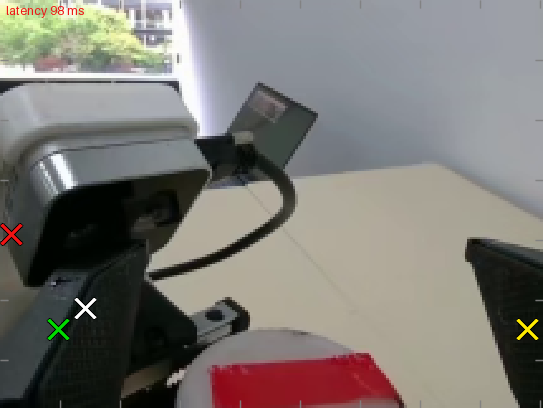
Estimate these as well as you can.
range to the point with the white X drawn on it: 0.07 meters.
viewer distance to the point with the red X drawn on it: 0.11 meters.
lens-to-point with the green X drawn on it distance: 0.06 meters.
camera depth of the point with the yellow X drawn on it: 0.08 meters.
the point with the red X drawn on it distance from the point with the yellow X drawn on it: 0.11 meters.
